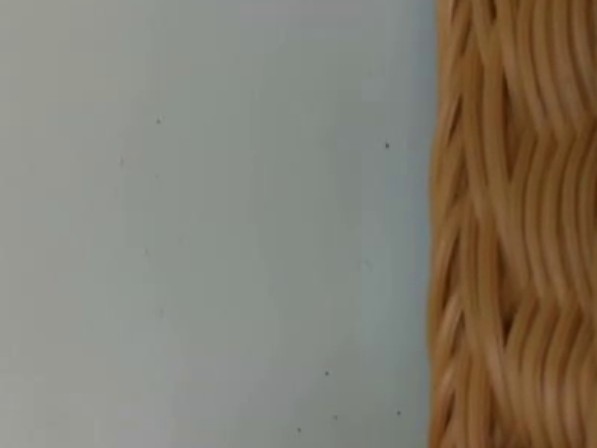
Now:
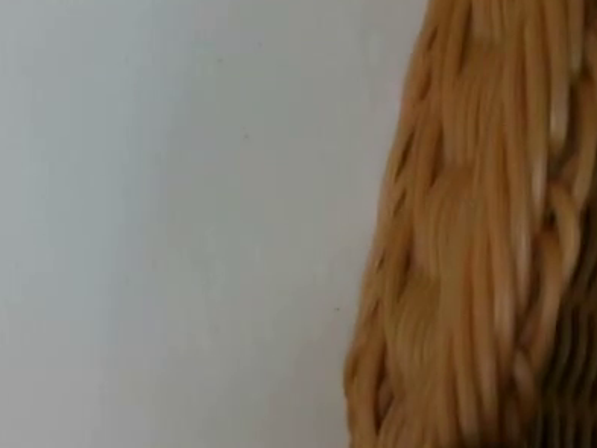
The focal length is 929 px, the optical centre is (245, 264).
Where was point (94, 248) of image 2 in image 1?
[19, 401]
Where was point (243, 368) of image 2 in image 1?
out of view
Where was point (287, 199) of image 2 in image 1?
[189, 374]
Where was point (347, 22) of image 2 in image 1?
[254, 234]
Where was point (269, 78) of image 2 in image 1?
[185, 273]
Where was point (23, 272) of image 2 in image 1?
out of view
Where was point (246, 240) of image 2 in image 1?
[150, 406]
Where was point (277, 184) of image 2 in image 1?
[182, 361]
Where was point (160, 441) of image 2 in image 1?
out of view
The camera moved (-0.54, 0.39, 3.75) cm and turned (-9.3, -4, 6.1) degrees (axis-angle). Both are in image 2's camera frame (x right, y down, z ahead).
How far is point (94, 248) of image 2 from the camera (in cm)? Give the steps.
Match in image 1: (19, 401)
Lens distortion: small
Corrected for the turn = (19, 401) rotated by (9.3, 4, -6.1) degrees = (96, 268)
Shift in y = 268 - 248 = 20 px
Pixels from centre = 268 - 264 = 4 px
Depth = (focal length * move down - pixels from centre * move ahead) / shift = (929 * 0.39 - 4 * 3.75) / 20 = (362.31 - 15) / 20 = 347.31 / 20 = 17.4 cm
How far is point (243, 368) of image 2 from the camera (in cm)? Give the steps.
Match in image 1: out of view, so can't triangulate
Estimated depth ~ 18.7 cm
